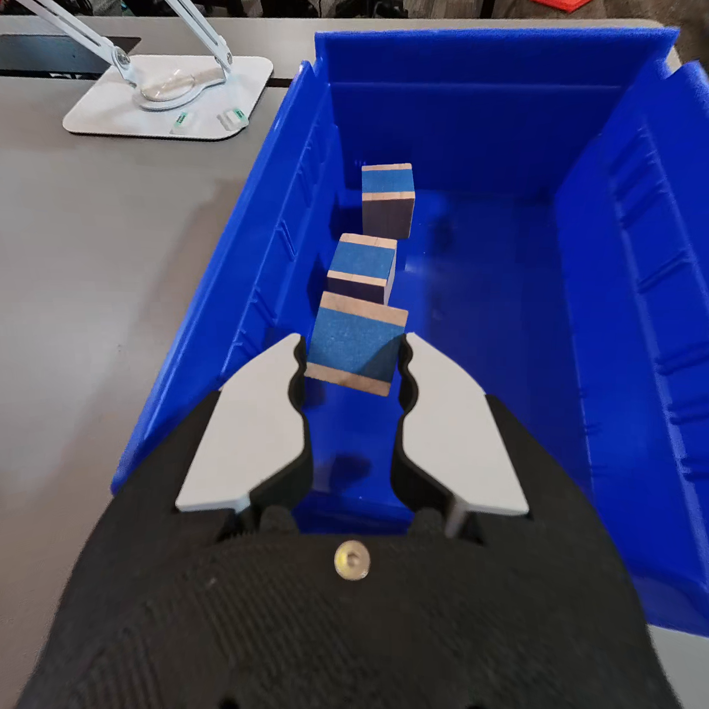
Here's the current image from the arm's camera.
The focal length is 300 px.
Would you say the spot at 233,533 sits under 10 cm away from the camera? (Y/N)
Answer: Y
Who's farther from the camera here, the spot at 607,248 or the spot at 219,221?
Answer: The spot at 219,221
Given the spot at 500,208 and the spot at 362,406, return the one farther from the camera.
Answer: The spot at 500,208
